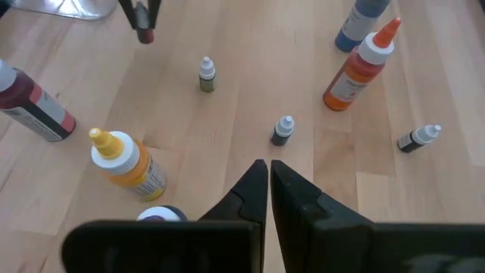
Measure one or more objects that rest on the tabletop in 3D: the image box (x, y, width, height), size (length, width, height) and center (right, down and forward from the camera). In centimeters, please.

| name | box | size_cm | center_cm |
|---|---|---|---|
| yellow bottle | [89, 128, 78, 73] | [3.0, 2.7, 11.5] | [-8.2, 2.8, 19.3] |
| orange bottle | [323, 18, 78, 93] | [3.1, 2.6, 10.6] | [11.6, -6.2, 25.7] |
| small black dropper bottle | [271, 116, 24, 30] | [1.7, 1.4, 4.4] | [4.1, -0.3, 25.8] |
| small black dropper bottle | [397, 125, 45, 28] | [1.6, 1.4, 4.6] | [19.0, 0.3, 26.7] |

